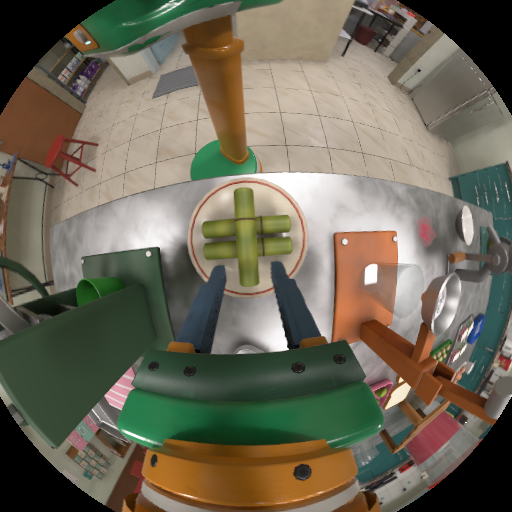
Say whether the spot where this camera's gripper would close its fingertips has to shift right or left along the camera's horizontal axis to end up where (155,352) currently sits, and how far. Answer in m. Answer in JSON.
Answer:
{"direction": "left", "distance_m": 0.033}

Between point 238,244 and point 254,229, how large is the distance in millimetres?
25

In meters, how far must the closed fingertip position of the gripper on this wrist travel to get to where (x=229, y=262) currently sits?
0.091

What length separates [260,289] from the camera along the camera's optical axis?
0.801 ft

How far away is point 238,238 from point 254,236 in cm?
1.8

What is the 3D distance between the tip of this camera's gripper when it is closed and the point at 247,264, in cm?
3.0

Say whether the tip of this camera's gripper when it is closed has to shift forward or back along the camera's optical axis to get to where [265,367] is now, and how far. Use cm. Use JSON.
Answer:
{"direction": "back", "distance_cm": 11.7}

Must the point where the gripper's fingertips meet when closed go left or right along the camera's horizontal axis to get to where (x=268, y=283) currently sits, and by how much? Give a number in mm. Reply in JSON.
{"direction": "right", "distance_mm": 25}

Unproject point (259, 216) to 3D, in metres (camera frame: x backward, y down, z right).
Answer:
(-0.226, -0.052, 0.005)

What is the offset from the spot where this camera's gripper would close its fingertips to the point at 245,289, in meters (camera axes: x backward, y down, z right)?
(-0.077, 0.033, -0.007)

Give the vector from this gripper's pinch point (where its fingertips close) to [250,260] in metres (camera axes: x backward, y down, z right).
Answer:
(-0.030, -0.009, 0.001)

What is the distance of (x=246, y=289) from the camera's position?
24.5 centimetres

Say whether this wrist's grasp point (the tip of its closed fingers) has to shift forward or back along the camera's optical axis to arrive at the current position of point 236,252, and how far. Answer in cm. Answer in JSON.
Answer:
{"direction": "forward", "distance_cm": 5.4}

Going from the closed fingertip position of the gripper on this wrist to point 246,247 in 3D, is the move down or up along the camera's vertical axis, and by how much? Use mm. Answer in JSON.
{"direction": "up", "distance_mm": 24}

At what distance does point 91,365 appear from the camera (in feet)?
0.323

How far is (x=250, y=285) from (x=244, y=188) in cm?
11.1

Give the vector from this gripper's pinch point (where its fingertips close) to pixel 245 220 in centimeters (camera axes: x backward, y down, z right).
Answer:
(-2.6, -5.4, -0.4)

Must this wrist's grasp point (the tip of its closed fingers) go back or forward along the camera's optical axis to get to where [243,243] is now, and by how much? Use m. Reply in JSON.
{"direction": "forward", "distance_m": 0.028}

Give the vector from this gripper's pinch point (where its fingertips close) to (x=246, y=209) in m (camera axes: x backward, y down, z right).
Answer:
(-0.025, -0.067, -0.003)

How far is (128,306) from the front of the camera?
19.0 cm
